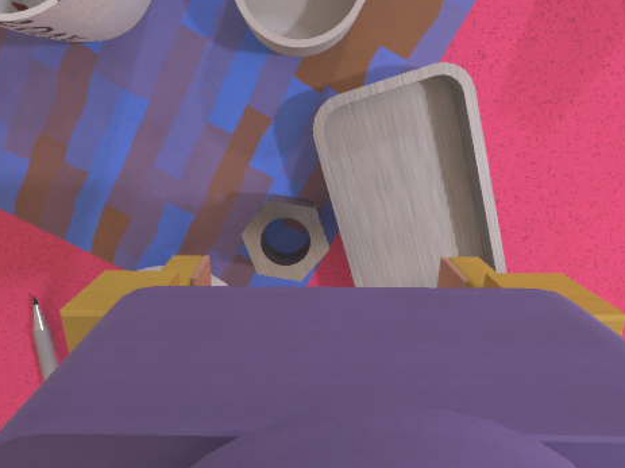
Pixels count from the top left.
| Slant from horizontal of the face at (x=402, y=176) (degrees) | 0 |
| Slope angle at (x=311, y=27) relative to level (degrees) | 0 |
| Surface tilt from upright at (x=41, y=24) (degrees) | 1 |
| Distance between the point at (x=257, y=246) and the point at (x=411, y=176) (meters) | 0.085 |
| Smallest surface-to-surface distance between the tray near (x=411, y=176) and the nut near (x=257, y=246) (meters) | 0.007 |
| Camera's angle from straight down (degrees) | 15 |
